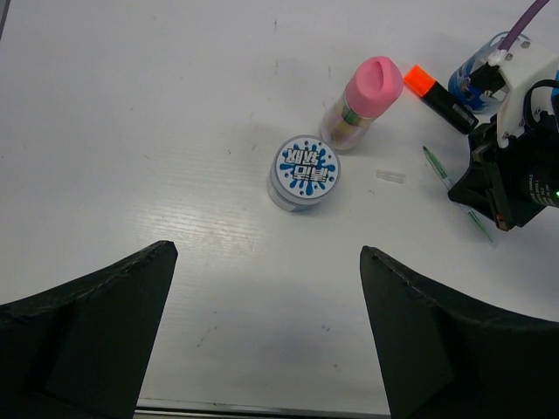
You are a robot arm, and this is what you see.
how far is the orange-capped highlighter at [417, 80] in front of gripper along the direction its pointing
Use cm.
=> Looks like 30.0 centimetres.
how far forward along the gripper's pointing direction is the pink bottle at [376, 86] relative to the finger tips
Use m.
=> Roughly 0.171 metres.
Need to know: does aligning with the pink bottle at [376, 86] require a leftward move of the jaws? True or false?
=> false
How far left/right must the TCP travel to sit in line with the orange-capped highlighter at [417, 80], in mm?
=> Close to 169 millimetres to the right.
